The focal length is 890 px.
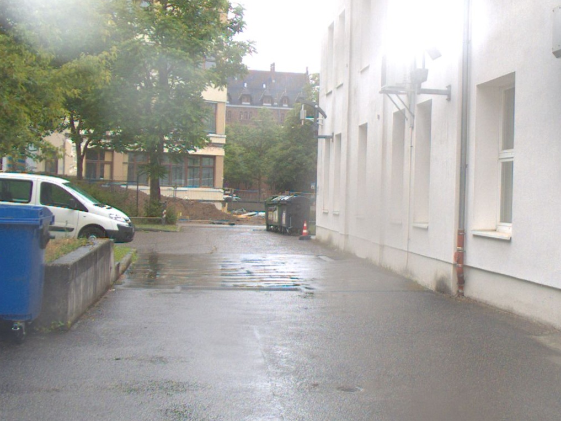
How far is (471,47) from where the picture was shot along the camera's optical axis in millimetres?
14540

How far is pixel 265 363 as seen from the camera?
857 centimetres

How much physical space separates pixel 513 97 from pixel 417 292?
361cm

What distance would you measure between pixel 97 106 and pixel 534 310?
3019cm

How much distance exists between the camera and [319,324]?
11285mm

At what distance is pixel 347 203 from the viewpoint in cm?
2453

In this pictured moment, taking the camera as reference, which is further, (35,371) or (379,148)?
(379,148)

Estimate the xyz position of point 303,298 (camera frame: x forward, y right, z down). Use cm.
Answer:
(1436, 38, 134)

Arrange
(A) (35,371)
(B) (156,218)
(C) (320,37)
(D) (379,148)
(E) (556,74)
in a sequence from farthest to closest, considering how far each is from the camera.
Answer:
1. (B) (156,218)
2. (C) (320,37)
3. (D) (379,148)
4. (E) (556,74)
5. (A) (35,371)

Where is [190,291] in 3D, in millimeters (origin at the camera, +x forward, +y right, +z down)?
(15035, -1492, 1275)

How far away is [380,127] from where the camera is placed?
2045 centimetres

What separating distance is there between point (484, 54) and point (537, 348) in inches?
227

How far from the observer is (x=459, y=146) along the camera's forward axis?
14.7m

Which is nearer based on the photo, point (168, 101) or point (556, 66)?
point (556, 66)

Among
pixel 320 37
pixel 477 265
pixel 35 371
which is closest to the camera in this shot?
pixel 35 371

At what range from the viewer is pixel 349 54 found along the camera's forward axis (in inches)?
970

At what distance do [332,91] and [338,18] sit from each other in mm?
2186

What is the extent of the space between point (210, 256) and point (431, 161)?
23.1 feet

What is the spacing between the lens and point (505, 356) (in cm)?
914

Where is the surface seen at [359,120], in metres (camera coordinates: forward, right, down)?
(23.38, 2.10, -2.27)

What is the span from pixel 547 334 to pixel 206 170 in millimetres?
63979

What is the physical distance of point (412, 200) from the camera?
17663mm
